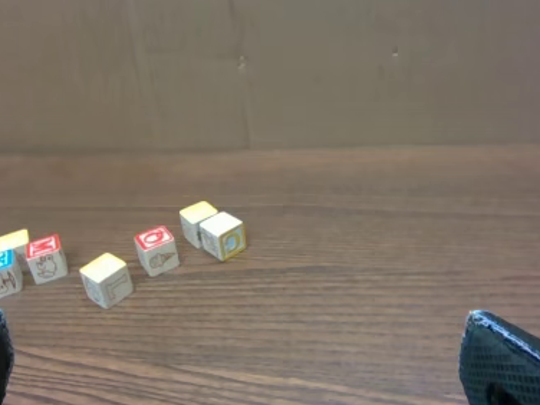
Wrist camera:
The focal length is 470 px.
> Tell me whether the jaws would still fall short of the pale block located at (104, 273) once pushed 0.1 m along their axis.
Yes.
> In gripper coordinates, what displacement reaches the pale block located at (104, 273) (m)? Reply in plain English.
The hand-frame displacement from the fingertips to the pale block located at (104, 273) is 0.110 m to the left, 0.174 m down and 0.245 m forward.
